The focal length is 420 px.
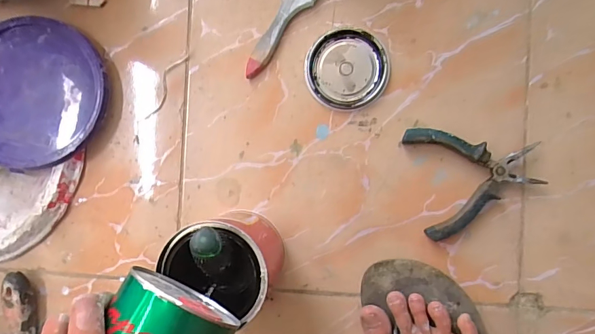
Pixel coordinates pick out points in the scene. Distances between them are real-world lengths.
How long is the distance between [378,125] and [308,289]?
212 millimetres

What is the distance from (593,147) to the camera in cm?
47.0

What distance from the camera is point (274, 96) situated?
507 millimetres

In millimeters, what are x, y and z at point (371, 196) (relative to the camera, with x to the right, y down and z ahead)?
(88, 35, 492)

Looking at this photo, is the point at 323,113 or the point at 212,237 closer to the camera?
the point at 212,237

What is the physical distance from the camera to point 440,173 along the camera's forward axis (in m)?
0.483

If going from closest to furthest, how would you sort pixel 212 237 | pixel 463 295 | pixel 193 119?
pixel 212 237 < pixel 463 295 < pixel 193 119

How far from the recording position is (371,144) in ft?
1.618

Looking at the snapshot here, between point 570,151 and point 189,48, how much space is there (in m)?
0.464

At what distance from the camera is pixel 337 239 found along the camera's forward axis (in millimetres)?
492

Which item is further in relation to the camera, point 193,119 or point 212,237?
point 193,119

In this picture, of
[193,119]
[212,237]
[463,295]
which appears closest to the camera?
[212,237]

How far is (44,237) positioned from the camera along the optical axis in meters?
0.526

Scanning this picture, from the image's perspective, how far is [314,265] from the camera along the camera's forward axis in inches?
19.56

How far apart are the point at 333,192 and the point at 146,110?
254 millimetres

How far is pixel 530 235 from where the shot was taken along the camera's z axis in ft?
1.553

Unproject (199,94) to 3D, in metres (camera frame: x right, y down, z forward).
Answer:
(-0.121, -0.090, 0.516)

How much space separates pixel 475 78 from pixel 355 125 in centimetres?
14.8

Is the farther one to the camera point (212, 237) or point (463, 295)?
point (463, 295)

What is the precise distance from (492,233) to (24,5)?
642 mm

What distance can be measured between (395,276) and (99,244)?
0.364 m

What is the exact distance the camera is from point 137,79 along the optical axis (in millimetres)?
522

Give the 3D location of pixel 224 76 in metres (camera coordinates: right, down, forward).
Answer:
(-0.090, -0.111, 0.511)
